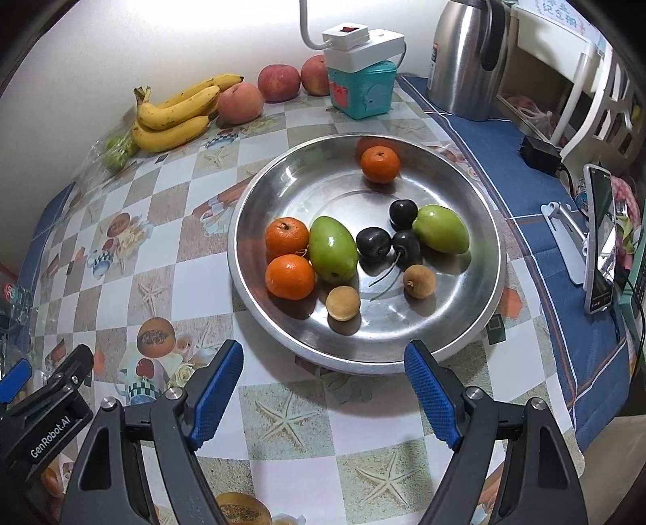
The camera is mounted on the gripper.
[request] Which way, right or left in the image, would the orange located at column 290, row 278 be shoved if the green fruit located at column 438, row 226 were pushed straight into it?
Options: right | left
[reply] left
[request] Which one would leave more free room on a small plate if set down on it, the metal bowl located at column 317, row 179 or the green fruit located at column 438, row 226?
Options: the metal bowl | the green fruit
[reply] the green fruit
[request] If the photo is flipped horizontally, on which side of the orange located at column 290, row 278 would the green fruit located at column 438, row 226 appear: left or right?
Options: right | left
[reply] left
